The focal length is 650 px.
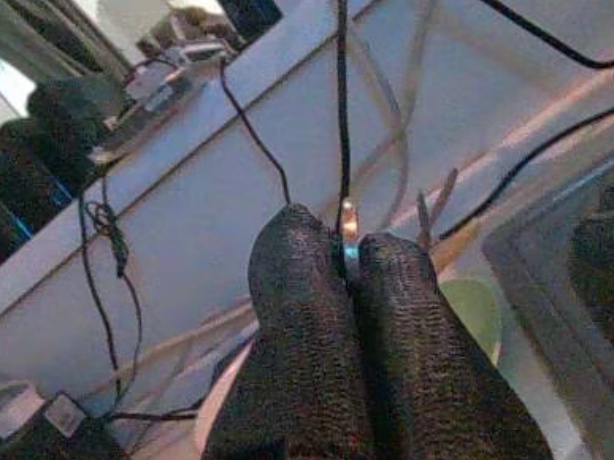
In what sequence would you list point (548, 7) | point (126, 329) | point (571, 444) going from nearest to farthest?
point (571, 444), point (548, 7), point (126, 329)

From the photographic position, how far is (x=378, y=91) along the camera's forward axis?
20.63 inches

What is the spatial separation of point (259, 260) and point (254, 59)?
457 mm

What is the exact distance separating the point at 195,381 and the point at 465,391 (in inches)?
22.63

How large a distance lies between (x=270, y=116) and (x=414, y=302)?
480 millimetres

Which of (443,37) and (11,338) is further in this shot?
(11,338)

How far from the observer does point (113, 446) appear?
24.20 inches

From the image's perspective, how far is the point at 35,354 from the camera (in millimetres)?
643

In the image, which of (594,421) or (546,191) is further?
(546,191)

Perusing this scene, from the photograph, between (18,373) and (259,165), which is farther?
(18,373)

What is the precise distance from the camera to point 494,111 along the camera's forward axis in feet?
1.735

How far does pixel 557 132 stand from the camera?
0.526 m

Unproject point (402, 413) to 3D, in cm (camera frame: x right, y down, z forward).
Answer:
(0.9, 1.8, 6.3)

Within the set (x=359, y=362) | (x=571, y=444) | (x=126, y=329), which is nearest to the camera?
(x=359, y=362)

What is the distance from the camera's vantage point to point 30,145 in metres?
0.628

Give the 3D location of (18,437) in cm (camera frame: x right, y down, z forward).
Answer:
(-25.9, 18.5, 55.9)

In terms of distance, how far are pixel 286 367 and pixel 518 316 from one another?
35.8 cm

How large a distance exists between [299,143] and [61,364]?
13.28 inches

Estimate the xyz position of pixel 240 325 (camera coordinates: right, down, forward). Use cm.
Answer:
(-6.4, 9.0, 59.5)

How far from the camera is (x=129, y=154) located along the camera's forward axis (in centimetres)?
55.5

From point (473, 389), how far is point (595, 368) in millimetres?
281

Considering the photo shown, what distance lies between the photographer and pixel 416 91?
52.4cm

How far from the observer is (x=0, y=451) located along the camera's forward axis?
21.88 inches
